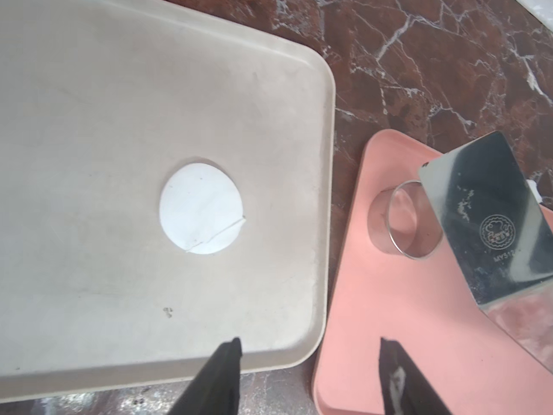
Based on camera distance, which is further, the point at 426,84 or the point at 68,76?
the point at 426,84

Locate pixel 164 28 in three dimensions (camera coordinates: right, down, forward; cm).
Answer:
(-9.0, -13.8, 24.2)

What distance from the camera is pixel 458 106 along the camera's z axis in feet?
1.094

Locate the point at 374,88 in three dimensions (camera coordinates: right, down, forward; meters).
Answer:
(0.109, -0.122, 0.300)

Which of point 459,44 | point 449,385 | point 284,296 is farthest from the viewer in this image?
point 459,44

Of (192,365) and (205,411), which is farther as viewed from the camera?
(192,365)

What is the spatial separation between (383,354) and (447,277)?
266 mm

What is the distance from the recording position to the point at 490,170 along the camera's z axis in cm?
17.7

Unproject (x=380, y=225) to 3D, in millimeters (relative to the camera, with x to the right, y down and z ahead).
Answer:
(101, 16, 270)

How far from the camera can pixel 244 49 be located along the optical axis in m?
0.259

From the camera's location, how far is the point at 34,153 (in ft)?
0.709

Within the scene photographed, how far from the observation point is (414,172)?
0.995ft

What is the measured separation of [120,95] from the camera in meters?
0.232

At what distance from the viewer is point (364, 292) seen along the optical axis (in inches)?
10.94

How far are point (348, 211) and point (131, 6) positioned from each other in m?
0.245

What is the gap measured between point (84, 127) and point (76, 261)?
0.089m

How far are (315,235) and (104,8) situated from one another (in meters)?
0.240

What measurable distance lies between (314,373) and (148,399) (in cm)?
12.9

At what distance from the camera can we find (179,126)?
24.2 cm

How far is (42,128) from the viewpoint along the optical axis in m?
0.218

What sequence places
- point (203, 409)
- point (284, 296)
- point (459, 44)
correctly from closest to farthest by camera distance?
point (203, 409) < point (284, 296) < point (459, 44)

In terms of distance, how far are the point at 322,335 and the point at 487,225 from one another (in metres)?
0.156

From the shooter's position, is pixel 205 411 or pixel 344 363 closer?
pixel 205 411
